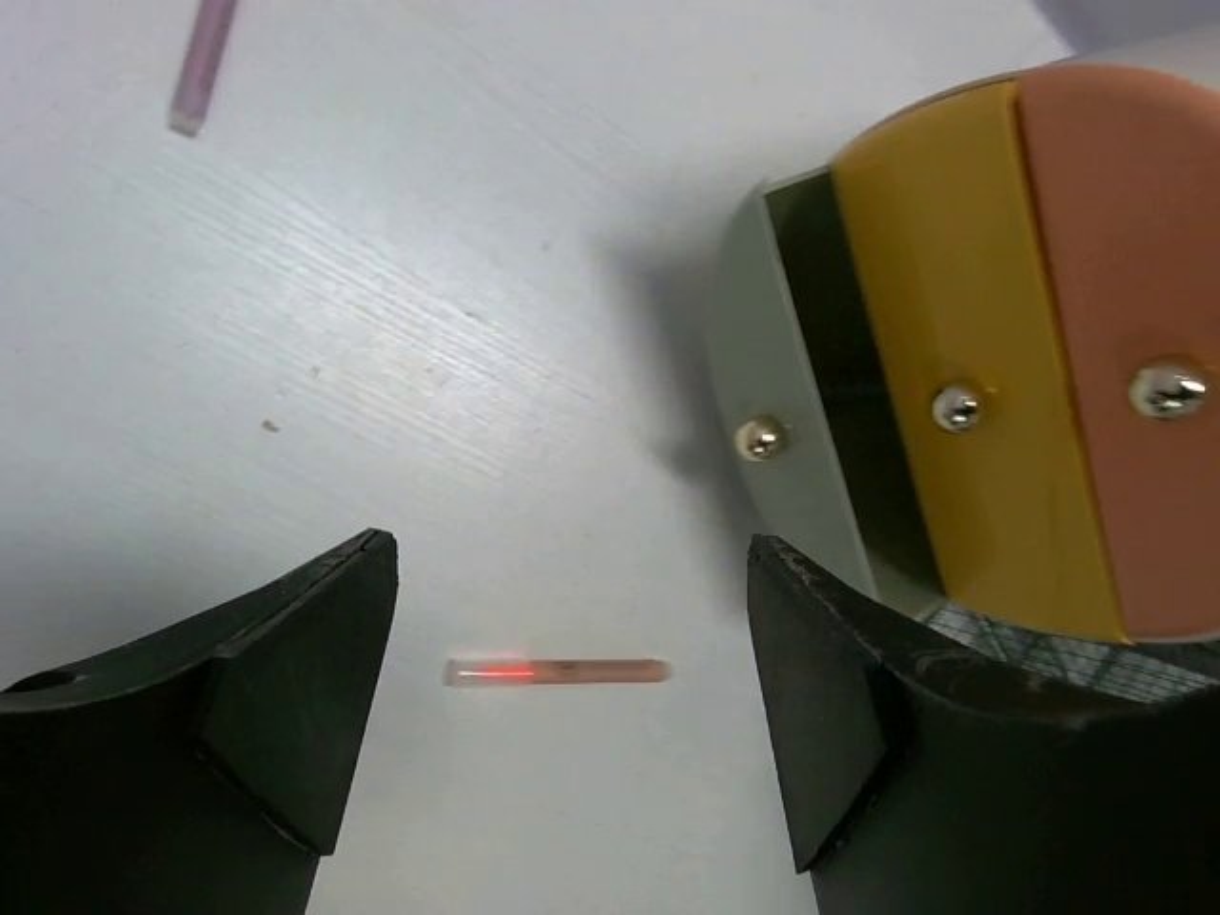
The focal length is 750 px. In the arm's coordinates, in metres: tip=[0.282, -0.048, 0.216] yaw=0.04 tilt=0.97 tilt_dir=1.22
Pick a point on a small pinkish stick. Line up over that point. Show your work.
Small pinkish stick: pixel (201, 58)
Going straight down, the gripper lands at: (363, 495)
Error right in the image ≈ -0.064 m
Error up in the image ≈ 0.178 m
Image right, in the arm's axes = (cos(yaw), sin(yaw)) = (cos(0.04), sin(0.04)) = (0.999, 0.040)
Image up, in the arm's axes = (-sin(yaw), cos(yaw)) = (-0.040, 0.999)
Move = error right * image right + error up * image up = -0.064 * (0.999, 0.040) + 0.178 * (-0.040, 0.999) = (-0.071, 0.175) m
Goal = tip + move = (0.282, -0.048) + (-0.071, 0.175) = (0.211, 0.127) m
Distance to move = sqrt((-0.071)^2 + 0.175^2) = 0.189 m
Lined up before the move (within 0.02 m)? 0.189 >= 0.02, so no
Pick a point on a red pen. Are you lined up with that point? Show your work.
Red pen: pixel (555, 671)
Going straight down, the gripper lands at: (363, 495)
Error right in the image ≈ 0.093 m
Error up in the image ≈ -0.092 m
Image right, in the arm's axes = (cos(yaw), sin(yaw)) = (cos(0.04), sin(0.04)) = (0.999, 0.040)
Image up, in the arm's axes = (-sin(yaw), cos(yaw)) = (-0.040, 0.999)
Move = error right * image right + error up * image up = 0.093 * (0.999, 0.040) + (-0.092) * (-0.040, 0.999) = (0.097, -0.088) m
Goal = tip + move = (0.282, -0.048) + (0.097, -0.088) = (0.379, -0.136) m
Distance to move = sqrt(0.097^2 + (-0.088)^2) = 0.131 m
Lined up (within 0.02 m)? 0.131 >= 0.02, so no
